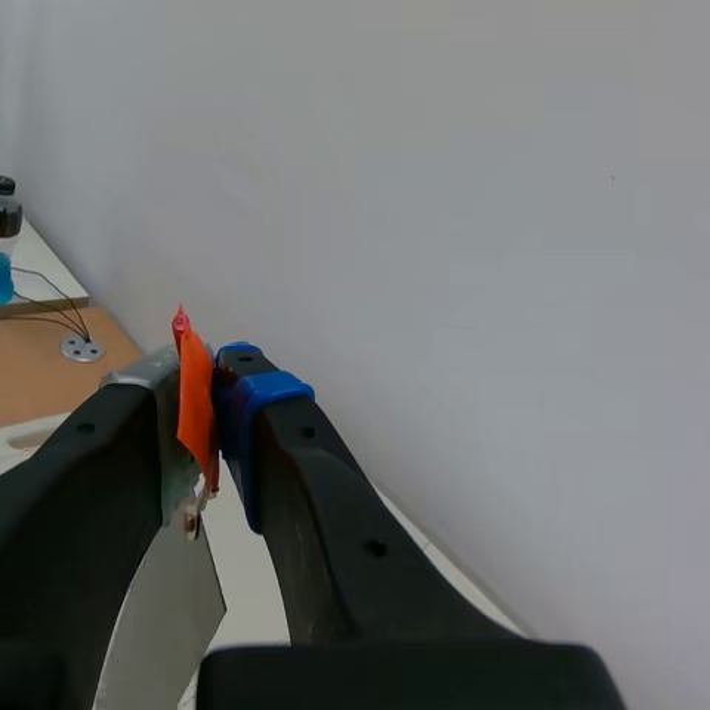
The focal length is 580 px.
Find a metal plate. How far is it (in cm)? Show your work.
Pixel: (80, 351)
Edges: (61, 349), (104, 349)
Size in the image = 104 - 61 = 43 px
Physical size ≈ 7.2 cm
Distance from the camera = focal length · physical size / size in the image = 580 · 7.2 / 43 = 97.1 cm
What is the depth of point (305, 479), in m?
0.078
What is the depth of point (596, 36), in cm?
47.7
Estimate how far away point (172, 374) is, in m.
0.112
